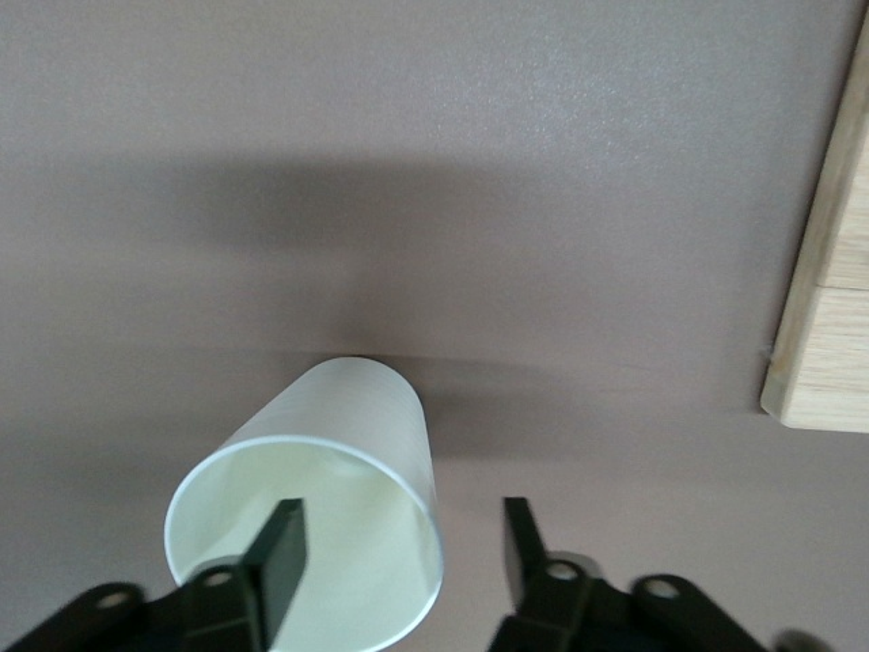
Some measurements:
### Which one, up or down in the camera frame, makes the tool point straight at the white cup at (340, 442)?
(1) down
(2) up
2

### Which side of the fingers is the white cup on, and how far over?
1.5 cm left.

